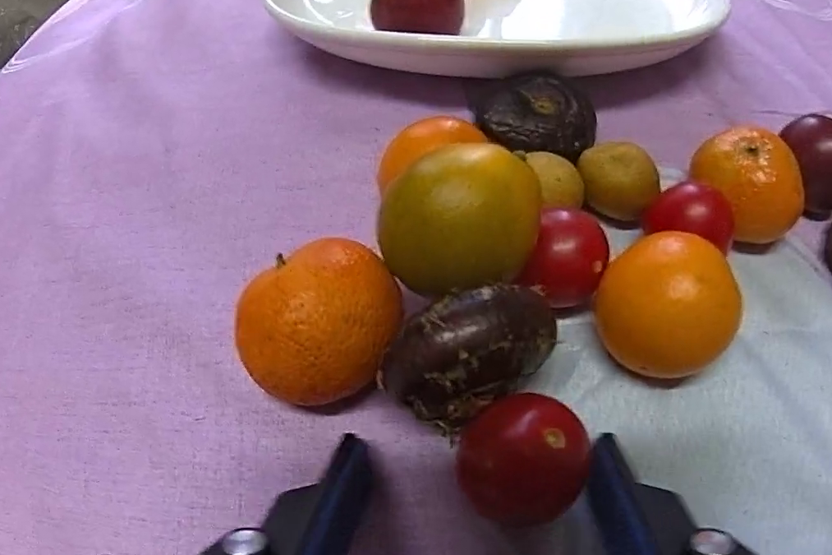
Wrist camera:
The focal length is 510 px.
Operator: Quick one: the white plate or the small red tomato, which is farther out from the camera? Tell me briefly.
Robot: The white plate is further.
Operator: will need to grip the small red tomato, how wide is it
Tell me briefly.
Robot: Approximately 29 mm.
